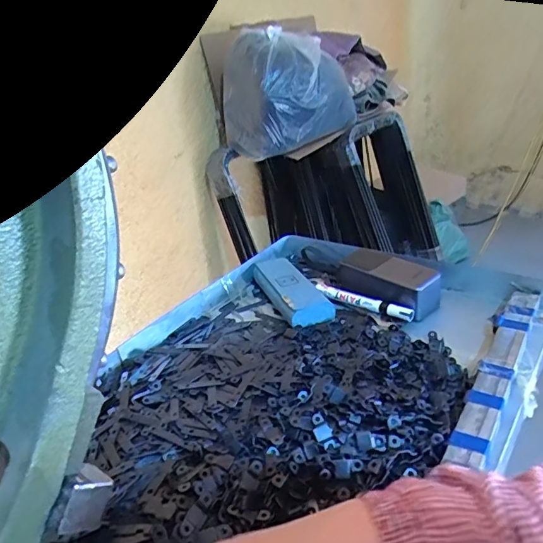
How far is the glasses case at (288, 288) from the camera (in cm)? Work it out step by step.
Edges: (259, 261), (320, 323)
Real span across the line of sight ≈ 12.1 cm
Apparent span = sqrt((320 - 259)^2 + (323 - 261)^2) = 87 px
Focal length ≈ 480 px
Depth = focal length * real span / apparent span = 480 * 12.1 / 87 = 66.8 cm
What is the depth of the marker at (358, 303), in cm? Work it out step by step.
Edges: (316, 288), (413, 317)
Real span across the line of sight ≈ 13.3 cm
Apparent span = sqrt((413 - 316)^2 + (317 - 288)^2) = 101 px
Depth = focal length * real span / apparent span = 480 * 13.3 / 101 = 63.2 cm
